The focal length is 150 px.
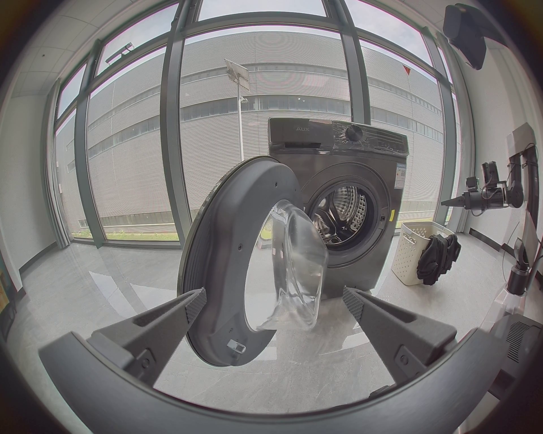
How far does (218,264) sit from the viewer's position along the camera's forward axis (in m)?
0.149

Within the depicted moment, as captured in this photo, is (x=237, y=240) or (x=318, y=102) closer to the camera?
(x=237, y=240)

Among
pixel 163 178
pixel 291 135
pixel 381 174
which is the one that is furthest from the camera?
pixel 163 178

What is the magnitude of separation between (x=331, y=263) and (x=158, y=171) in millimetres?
1469

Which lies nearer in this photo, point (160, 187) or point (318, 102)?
point (318, 102)

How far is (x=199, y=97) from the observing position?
0.888 meters

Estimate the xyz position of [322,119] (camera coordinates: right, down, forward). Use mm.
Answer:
(172, -324, 419)

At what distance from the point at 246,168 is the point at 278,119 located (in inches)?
13.46

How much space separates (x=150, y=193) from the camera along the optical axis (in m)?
1.125

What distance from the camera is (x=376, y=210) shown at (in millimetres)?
537

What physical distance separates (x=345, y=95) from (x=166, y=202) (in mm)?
1798

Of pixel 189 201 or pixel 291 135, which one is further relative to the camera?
pixel 189 201

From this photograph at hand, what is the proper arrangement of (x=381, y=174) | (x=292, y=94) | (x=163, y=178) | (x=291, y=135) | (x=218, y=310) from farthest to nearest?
1. (x=163, y=178)
2. (x=292, y=94)
3. (x=381, y=174)
4. (x=291, y=135)
5. (x=218, y=310)

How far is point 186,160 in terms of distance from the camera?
1058 millimetres

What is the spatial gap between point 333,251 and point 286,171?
1.527ft

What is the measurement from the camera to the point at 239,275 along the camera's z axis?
0.174m

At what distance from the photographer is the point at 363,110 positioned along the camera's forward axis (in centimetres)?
82.1

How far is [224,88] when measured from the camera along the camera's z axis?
0.874m

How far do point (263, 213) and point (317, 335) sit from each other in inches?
25.59

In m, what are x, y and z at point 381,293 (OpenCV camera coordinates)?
(0.645, 0.453, 0.672)

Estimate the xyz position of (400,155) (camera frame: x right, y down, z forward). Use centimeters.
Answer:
(52.2, -24.9, 44.4)

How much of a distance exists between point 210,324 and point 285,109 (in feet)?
4.091

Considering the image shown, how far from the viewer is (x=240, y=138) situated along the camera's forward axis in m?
1.011
